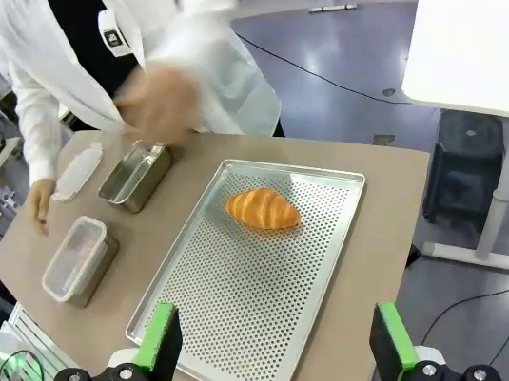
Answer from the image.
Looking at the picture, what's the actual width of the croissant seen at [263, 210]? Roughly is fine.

~7 cm

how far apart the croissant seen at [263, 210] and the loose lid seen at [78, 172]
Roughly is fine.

~70 cm

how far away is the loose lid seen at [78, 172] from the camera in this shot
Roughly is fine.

~93 cm

